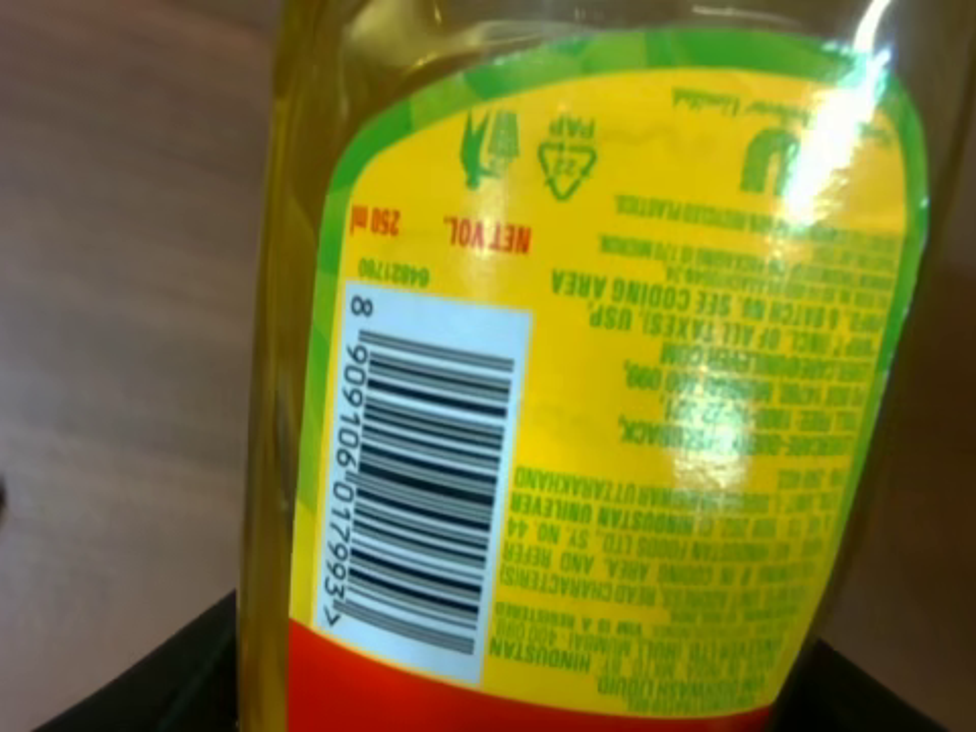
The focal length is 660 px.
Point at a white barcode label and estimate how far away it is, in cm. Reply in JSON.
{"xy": [434, 352], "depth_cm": 5.6}
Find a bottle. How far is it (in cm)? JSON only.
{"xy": [611, 190], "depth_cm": 5.3}
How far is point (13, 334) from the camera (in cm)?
26.8
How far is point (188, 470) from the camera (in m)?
0.27
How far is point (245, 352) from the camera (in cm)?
29.0
